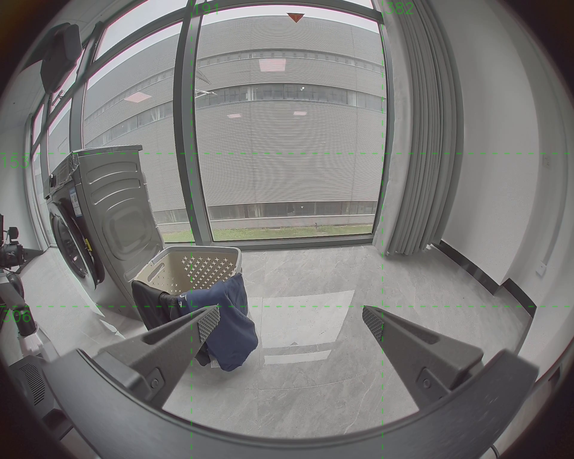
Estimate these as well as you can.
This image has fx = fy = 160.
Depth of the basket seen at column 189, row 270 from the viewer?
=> 25.0 in
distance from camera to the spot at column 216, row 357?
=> 15.1 in
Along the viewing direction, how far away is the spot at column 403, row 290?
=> 29.9 in
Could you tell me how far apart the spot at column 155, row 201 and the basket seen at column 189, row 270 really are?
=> 33.2 in
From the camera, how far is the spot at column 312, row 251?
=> 47.2 in
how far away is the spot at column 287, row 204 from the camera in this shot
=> 45.7 in
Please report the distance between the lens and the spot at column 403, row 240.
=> 39.4 in
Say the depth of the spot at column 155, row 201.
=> 40.4 in
